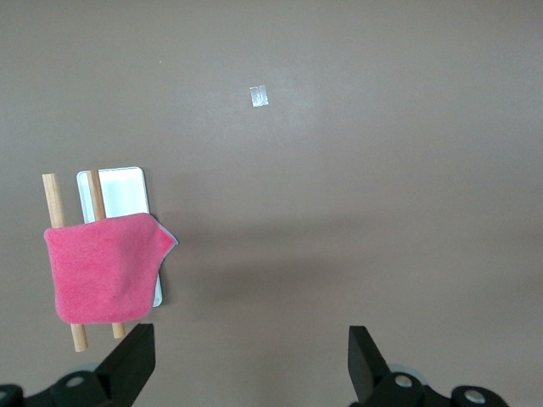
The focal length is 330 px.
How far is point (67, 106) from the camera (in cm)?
51.7
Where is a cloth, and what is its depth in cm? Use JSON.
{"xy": [106, 260], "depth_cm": 44.2}
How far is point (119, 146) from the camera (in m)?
0.528
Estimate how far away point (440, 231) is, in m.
0.555
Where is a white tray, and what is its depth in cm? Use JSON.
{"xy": [123, 184], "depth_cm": 53.5}
